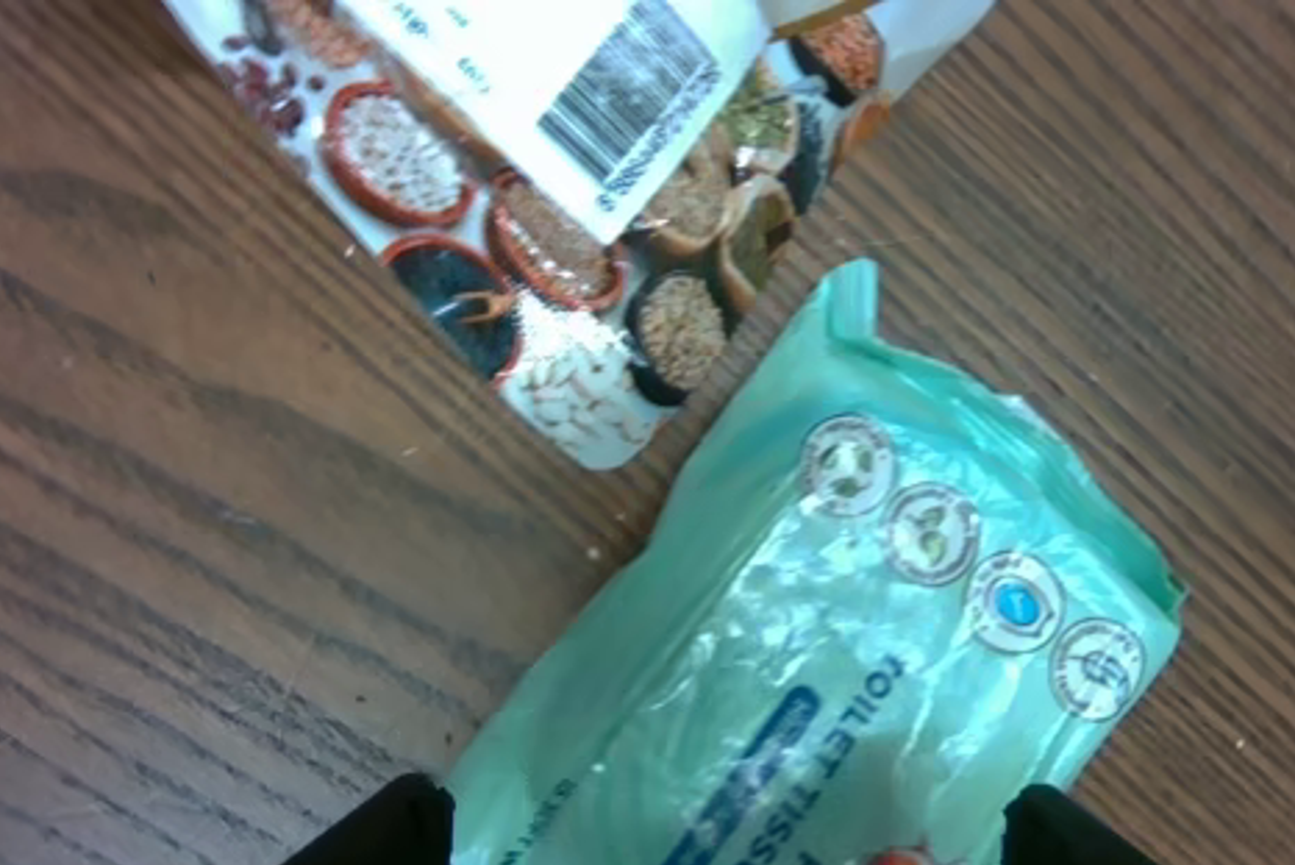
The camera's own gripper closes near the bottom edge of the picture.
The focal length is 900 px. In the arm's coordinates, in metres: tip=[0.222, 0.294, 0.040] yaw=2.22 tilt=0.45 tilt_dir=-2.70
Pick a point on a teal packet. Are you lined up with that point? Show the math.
Teal packet: at (871, 652)
Where the gripper would land: (730, 769)
Offset right in the picture ≈ 0.019 m
Offset up in the picture ≈ 0.015 m
Picture right, in the arm's axes = (cos(yaw), sin(yaw)) = (cos(2.22), sin(2.22)) = (-0.605, 0.797)
Picture up, in the arm's axes = (-sin(yaw), cos(yaw)) = (-0.797, -0.605)
Move = offset right · picture right + offset up · picture up = 0.019 · (-0.605, 0.797) + 0.015 · (-0.797, -0.605) = (-0.023, 0.006) m
New position = tip + move = (0.222, 0.294) + (-0.023, 0.006) = (0.199, 0.300) m
Distance to move = √((-0.023)² + 0.006²) = 0.024 m
Lined up (within 0.02 m)? 0.024 ≥ 0.02, so no
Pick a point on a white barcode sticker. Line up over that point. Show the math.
White barcode sticker: at (593, 82)
Where the gripper would land: (730, 769)
Offset right in the picture ≈ -0.019 m
Offset up in the picture ≈ 0.090 m
Picture right, in the arm's axes = (cos(yaw), sin(yaw)) = (cos(2.22), sin(2.22)) = (-0.605, 0.797)
Picture up, in the arm's axes = (-sin(yaw), cos(yaw)) = (-0.797, -0.605)
Move = offset right · picture right + offset up · picture up = -0.019 · (-0.605, 0.797) + 0.090 · (-0.797, -0.605) = (-0.060, -0.070) m
New position = tip + move = (0.222, 0.294) + (-0.060, -0.070) = (0.162, 0.224) m
Distance to move = √((-0.060)² + (-0.070)²) = 0.092 m
Lined up before the move (within 0.02 m)? 0.092 ≥ 0.02, so no
